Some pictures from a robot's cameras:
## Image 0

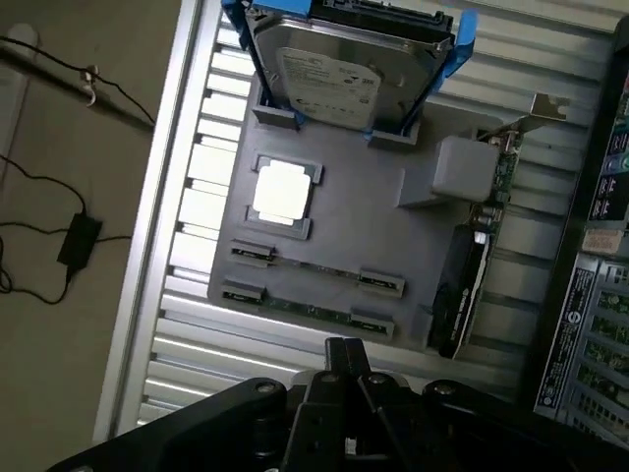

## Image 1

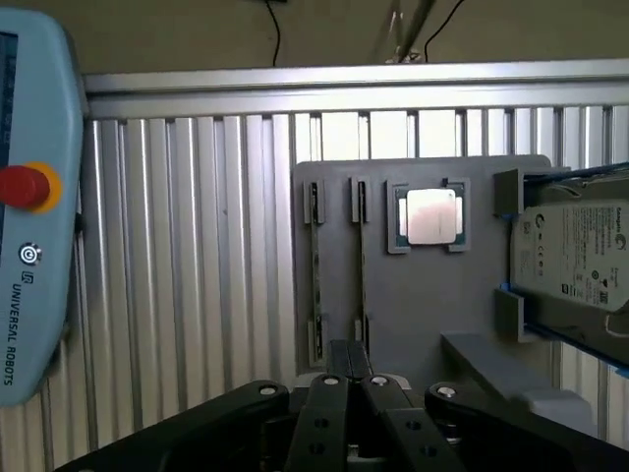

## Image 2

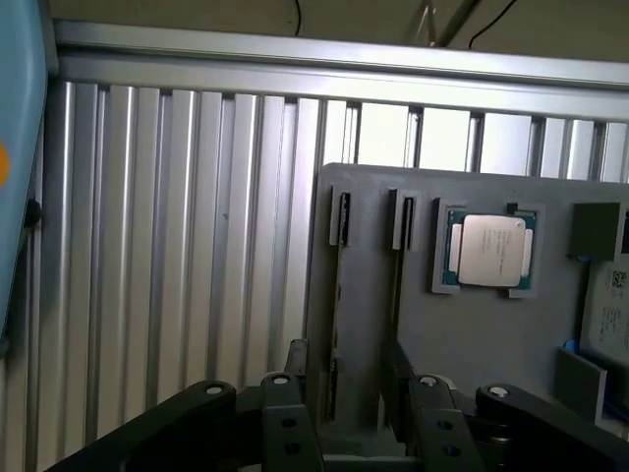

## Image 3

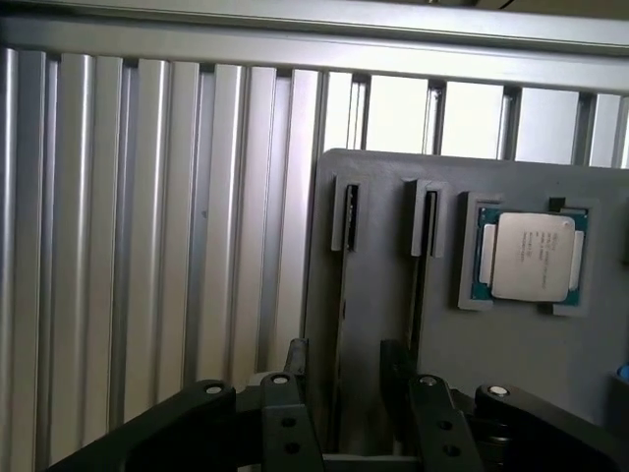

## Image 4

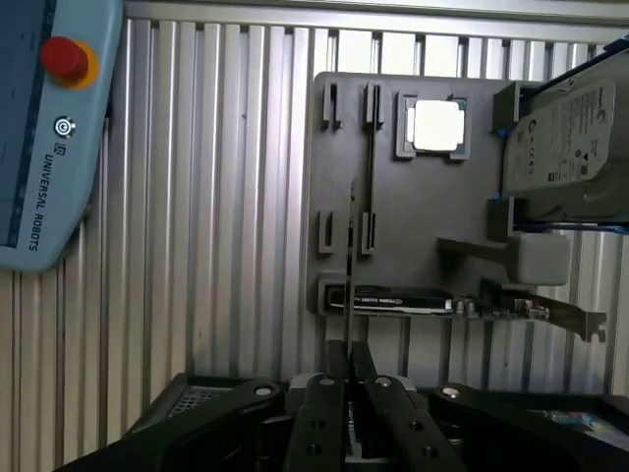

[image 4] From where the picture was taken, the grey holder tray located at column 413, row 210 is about 34.6cm away.
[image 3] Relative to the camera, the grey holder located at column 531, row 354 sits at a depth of 20.2cm.
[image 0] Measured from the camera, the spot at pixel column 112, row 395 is 34.9cm away.
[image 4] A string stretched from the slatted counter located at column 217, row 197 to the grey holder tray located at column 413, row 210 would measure 17.7cm.
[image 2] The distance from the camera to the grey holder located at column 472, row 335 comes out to 24.7cm.
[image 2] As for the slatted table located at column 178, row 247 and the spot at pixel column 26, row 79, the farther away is the slatted table located at column 178, row 247.
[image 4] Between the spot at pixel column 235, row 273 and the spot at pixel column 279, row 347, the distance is 7.9cm.
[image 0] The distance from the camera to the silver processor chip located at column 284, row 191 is 31.6cm.
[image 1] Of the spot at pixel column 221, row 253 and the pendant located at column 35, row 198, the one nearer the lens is the pendant located at column 35, row 198.
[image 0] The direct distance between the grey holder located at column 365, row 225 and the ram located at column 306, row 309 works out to 8.7cm.
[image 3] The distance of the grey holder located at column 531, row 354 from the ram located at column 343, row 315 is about 10.1cm.
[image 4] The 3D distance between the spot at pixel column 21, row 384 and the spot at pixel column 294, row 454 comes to 39.5cm.
